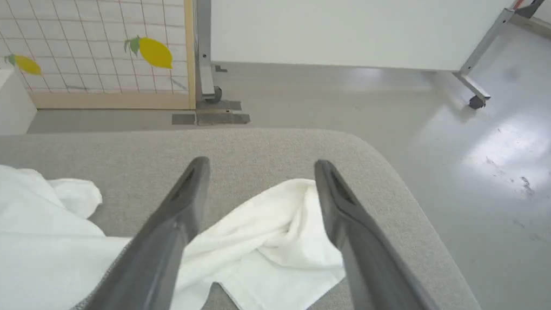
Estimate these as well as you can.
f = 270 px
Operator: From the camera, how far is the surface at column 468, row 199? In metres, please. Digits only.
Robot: 0.896
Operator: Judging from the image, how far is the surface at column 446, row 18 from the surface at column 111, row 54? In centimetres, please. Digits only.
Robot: 114.3
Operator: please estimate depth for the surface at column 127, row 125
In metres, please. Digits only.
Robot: 0.754
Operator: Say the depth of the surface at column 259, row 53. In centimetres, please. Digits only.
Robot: 94.3
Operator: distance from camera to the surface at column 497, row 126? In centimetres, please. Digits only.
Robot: 119.3
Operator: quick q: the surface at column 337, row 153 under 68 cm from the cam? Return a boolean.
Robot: true
